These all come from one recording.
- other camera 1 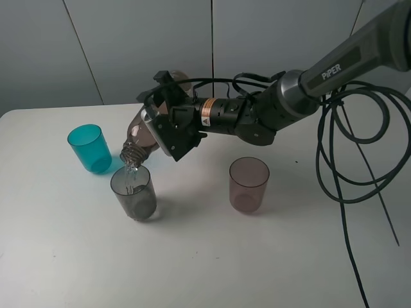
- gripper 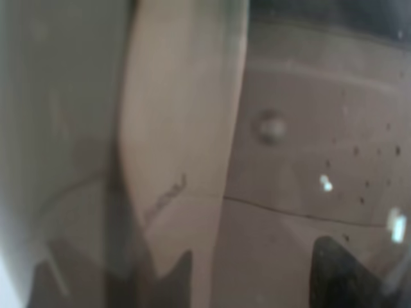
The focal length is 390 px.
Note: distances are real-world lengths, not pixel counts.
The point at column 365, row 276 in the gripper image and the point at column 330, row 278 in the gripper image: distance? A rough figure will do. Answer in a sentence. The real-world distance between the point at column 365, row 276 in the gripper image and the point at column 330, row 278 in the gripper image is approximately 0.01 m.
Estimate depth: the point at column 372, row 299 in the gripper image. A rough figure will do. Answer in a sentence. The point at column 372, row 299 in the gripper image lies at roughly 0.08 m from the camera.
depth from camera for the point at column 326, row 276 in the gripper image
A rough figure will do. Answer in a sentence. Relative to the camera, the point at column 326, row 276 in the gripper image sits at a depth of 0.10 m.
